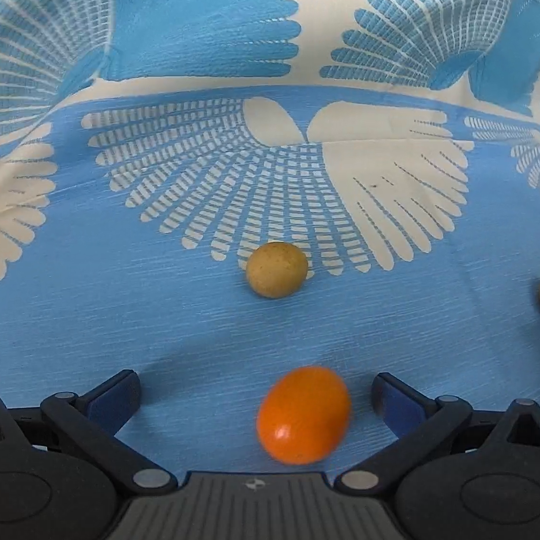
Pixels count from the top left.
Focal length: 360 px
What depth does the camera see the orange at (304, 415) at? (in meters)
0.118

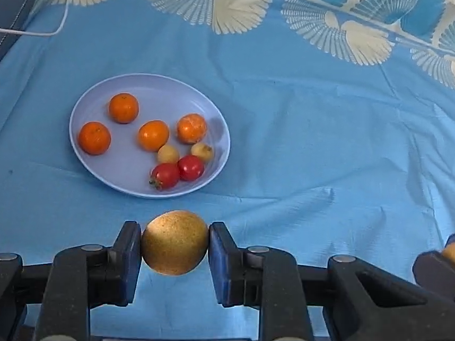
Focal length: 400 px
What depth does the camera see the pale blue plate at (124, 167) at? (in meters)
0.450

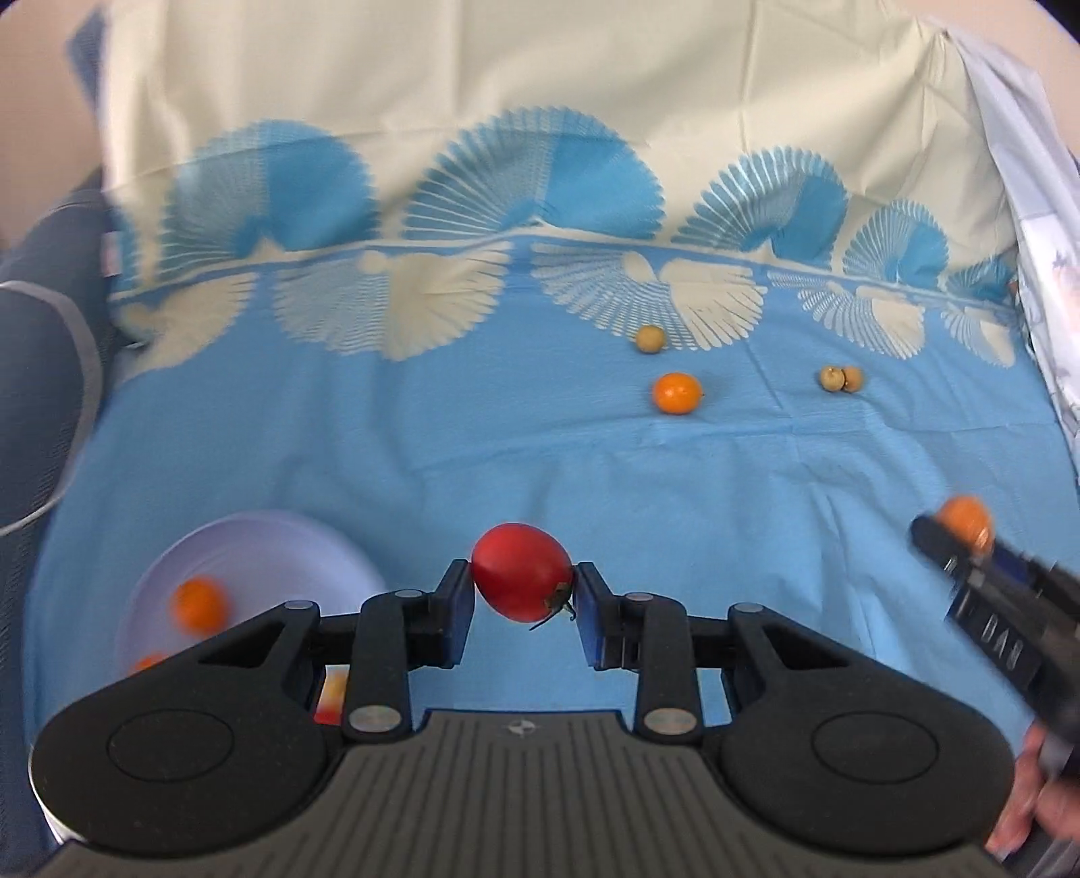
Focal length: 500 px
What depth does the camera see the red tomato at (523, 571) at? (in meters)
0.132

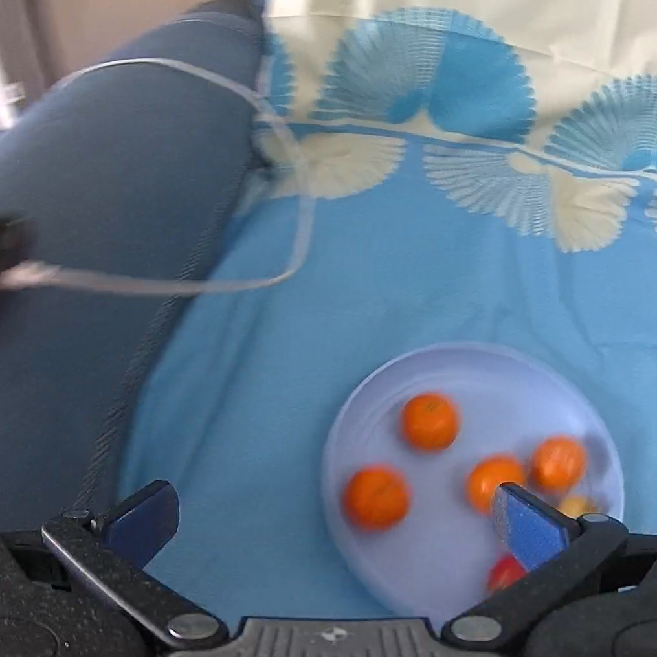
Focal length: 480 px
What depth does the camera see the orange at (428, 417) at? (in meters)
0.292

